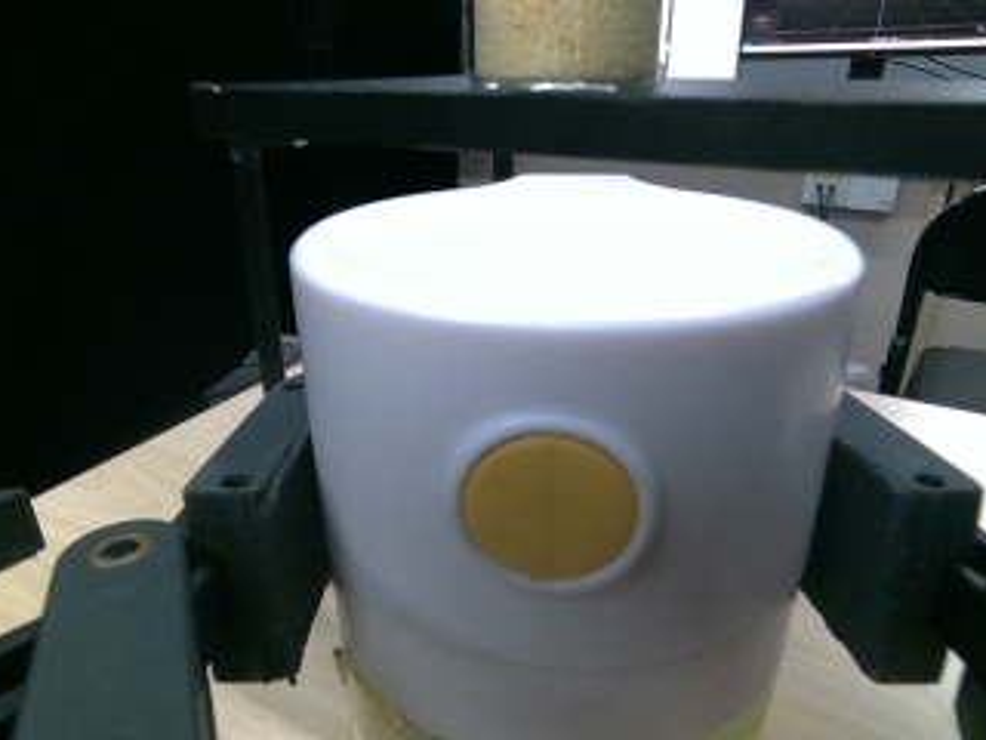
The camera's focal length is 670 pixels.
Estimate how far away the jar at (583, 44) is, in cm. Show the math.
Physical size ~ 5.6 cm
Endpoints: (466, 44), (667, 44)
Size in the image = 667 - 466 = 201 px
Depth = focal length * physical size / size in the image = 670 * 5.6 / 201 = 18.7 cm
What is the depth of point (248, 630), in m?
0.072
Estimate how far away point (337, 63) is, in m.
1.407
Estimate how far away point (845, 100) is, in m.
0.142
